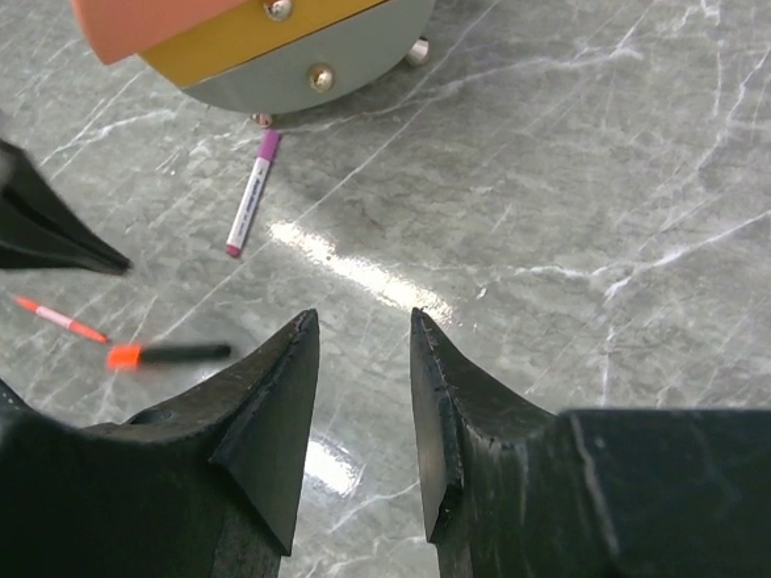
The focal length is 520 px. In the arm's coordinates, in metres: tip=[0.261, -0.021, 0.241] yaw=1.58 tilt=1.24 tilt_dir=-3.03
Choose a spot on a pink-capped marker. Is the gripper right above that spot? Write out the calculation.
Pink-capped marker: at (246, 210)
Spot straight below the gripper: (471, 398)
Error right in the picture ≈ -0.188 m
Error up in the picture ≈ 0.166 m
Picture right, in the arm's axes = (cos(yaw), sin(yaw)) = (cos(1.58), sin(1.58)) = (-0.009, 1.000)
Picture up, in the arm's axes = (-sin(yaw), cos(yaw)) = (-1.000, -0.009)
Move = error right * picture right + error up * picture up = -0.188 * (-0.009, 1.000) + 0.166 * (-1.000, -0.009) = (-0.164, -0.189) m
Target = tip + move = (0.261, -0.021) + (-0.164, -0.189) = (0.097, -0.210) m
Distance to move = sqrt((-0.164)^2 + (-0.189)^2) = 0.250 m
Lined up (within 0.02 m)? 0.250 >= 0.02, so no
